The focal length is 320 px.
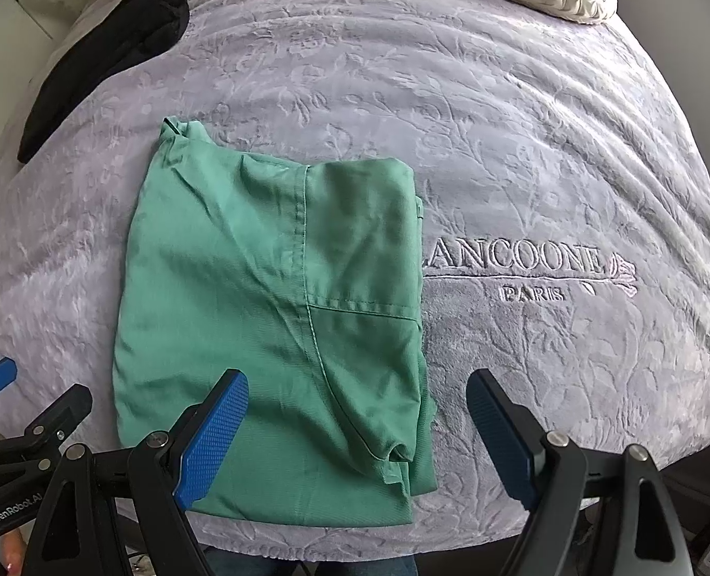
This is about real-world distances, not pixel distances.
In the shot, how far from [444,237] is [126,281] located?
0.264 m

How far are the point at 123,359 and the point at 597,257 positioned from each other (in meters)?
0.417

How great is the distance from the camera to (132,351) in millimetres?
198

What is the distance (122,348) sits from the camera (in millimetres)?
198

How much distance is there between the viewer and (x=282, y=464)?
182 mm

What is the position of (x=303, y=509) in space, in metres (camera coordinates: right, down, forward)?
(-0.033, 0.143, 0.168)

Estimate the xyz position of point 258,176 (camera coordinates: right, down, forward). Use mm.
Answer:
(-77, -89, 234)

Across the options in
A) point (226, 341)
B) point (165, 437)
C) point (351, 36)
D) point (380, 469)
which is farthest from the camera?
point (351, 36)

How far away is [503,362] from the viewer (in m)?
0.212

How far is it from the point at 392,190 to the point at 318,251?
0.066 m

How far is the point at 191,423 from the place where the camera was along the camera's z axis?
79 millimetres

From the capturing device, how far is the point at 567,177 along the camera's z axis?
25.5 centimetres

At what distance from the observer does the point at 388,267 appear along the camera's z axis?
200 mm

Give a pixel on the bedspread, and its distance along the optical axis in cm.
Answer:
(572,169), 25.7 cm

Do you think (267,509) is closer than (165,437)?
No

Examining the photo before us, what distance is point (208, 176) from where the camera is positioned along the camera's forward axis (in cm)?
23.2

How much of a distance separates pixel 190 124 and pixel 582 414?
45.1 centimetres

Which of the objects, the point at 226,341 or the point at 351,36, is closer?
the point at 226,341
